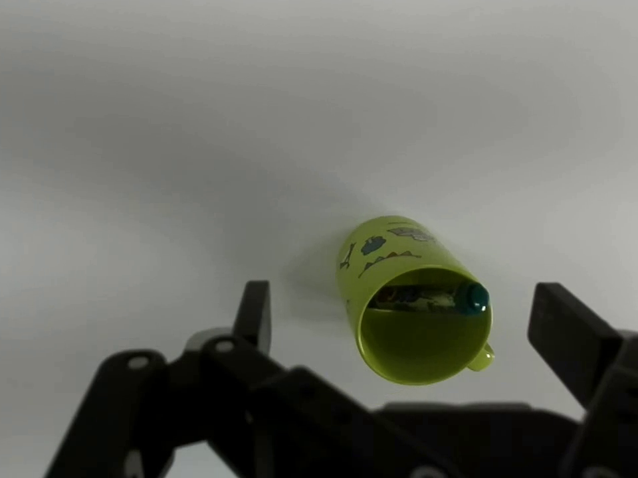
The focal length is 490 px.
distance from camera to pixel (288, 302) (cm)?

approximately 38.4 cm

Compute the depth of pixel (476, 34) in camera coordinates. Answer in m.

approximately 0.330 m

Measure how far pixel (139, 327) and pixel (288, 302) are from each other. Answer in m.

approximately 0.118 m

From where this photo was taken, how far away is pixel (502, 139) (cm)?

approximately 35.7 cm

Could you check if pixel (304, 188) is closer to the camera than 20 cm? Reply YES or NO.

NO

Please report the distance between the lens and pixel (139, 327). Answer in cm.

approximately 37.9 cm

